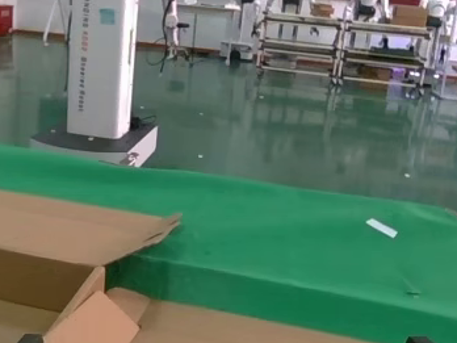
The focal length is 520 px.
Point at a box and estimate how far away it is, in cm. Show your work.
Position in the image: (406, 16)
Edge pixels: (394, 15), (427, 17)
Size in pixels = √((427 − 394)² + (17 − 15)²) = 33 px
Physical size ≈ 34.5 cm
Distance from the camera = focal length × physical size / size in pixels = 520 × 34.5 / 33 = 543.6 cm
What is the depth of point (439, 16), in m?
5.530
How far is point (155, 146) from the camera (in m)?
3.274
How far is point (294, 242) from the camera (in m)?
0.604
